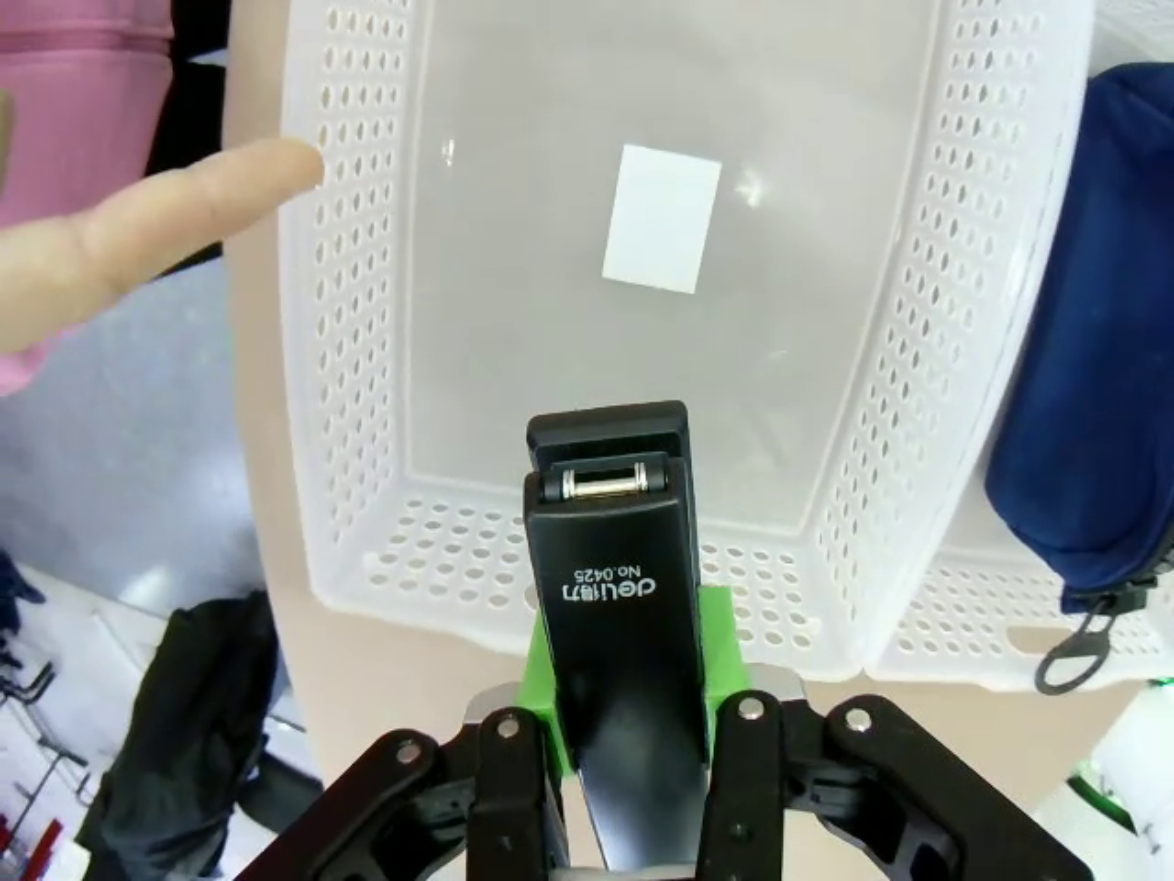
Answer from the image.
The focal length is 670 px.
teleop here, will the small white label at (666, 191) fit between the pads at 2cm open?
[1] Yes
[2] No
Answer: [2] No
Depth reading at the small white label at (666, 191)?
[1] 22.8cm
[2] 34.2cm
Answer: [1] 22.8cm
